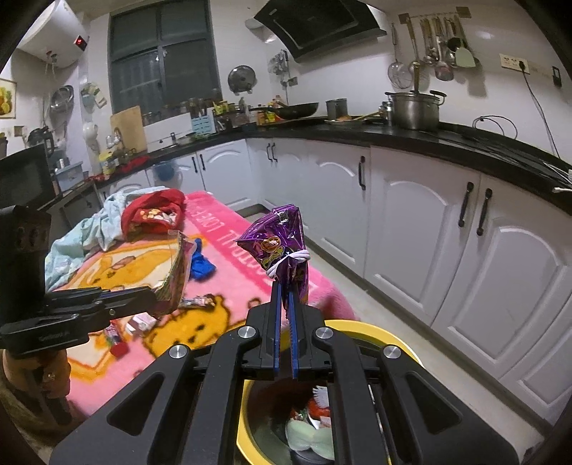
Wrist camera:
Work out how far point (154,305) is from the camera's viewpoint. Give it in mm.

around 147 mm

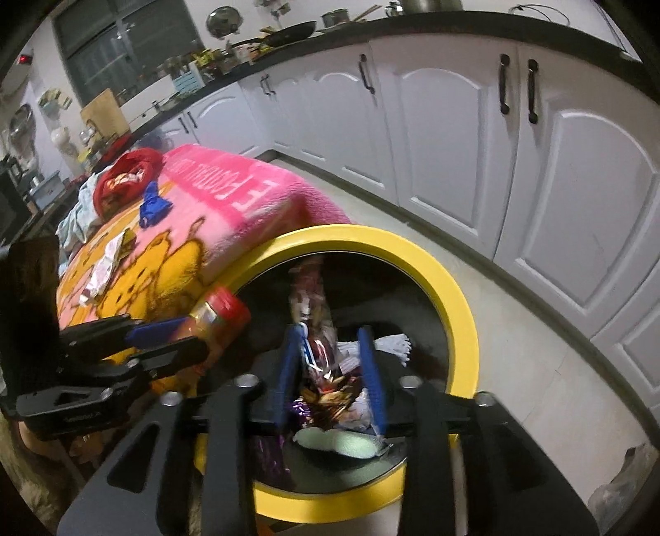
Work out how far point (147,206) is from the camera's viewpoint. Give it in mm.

around 314 mm

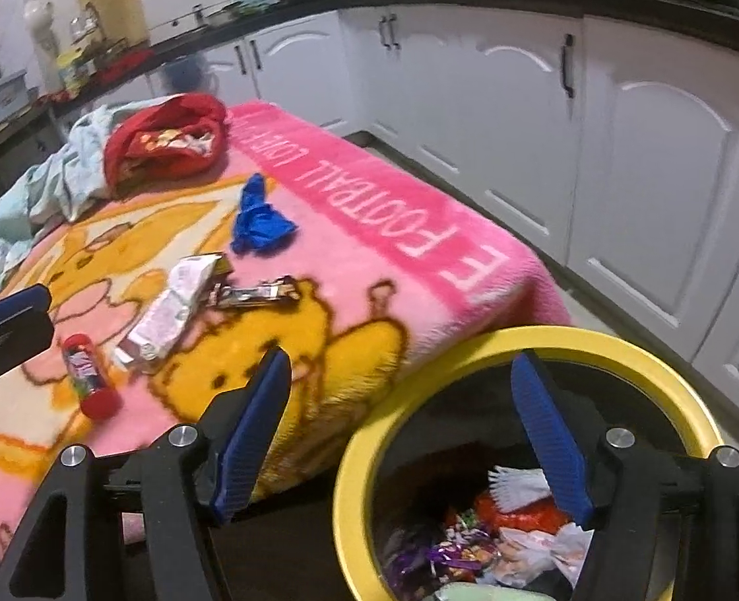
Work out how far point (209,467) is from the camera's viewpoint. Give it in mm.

around 75 mm

